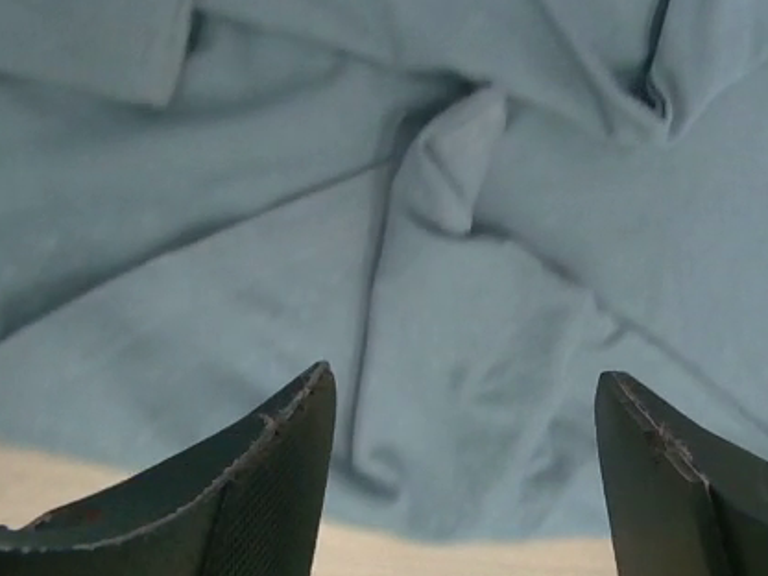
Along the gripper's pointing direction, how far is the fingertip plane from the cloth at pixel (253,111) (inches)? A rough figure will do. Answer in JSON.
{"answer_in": 5}

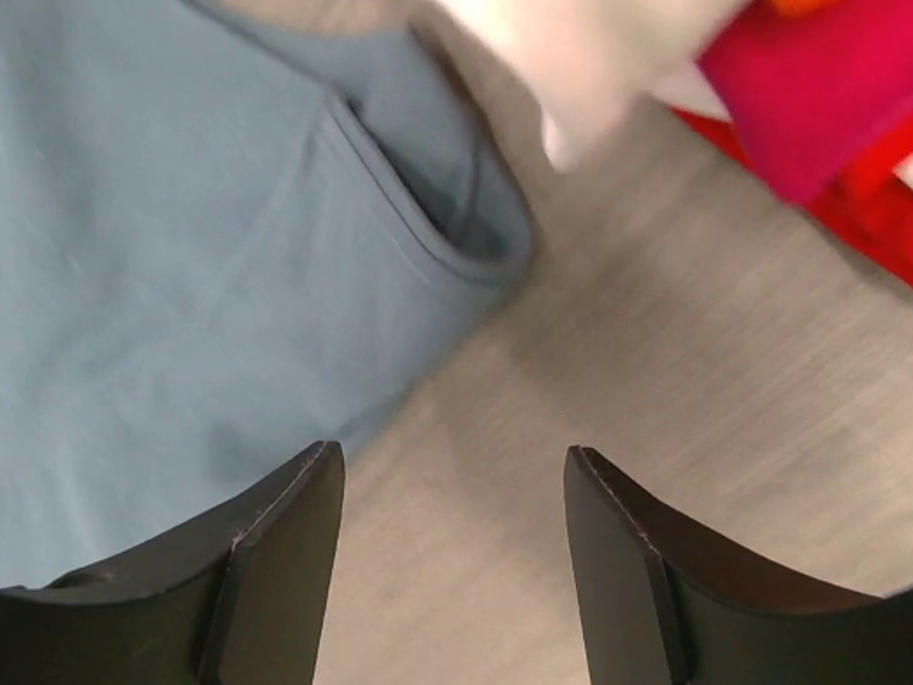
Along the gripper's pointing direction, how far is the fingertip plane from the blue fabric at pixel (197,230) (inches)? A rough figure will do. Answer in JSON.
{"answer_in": 4}

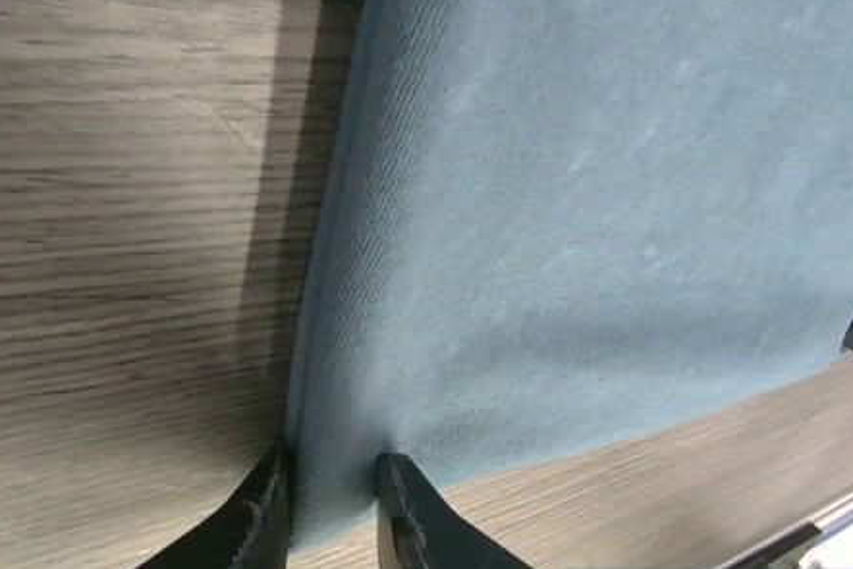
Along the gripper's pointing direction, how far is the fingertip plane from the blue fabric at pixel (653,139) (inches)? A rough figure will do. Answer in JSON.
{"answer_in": 2}

